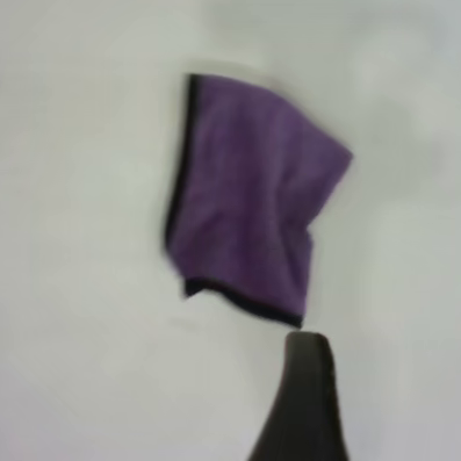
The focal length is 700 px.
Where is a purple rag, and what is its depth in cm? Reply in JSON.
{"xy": [259, 171], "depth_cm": 40.4}
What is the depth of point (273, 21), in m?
0.401
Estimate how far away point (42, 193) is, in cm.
41.4
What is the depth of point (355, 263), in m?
0.433
